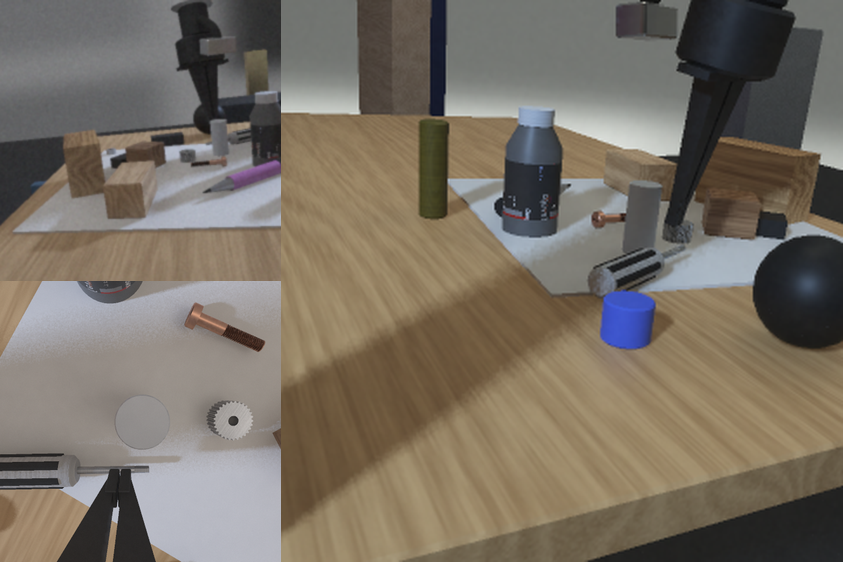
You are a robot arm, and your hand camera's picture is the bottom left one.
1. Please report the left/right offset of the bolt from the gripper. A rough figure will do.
64 millimetres right.
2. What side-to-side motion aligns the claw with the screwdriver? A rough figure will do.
58 millimetres left.
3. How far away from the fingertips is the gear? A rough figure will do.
About 83 millimetres.
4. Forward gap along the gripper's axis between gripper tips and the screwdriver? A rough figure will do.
About 12 millimetres.
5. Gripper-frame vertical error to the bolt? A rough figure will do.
83 millimetres up.
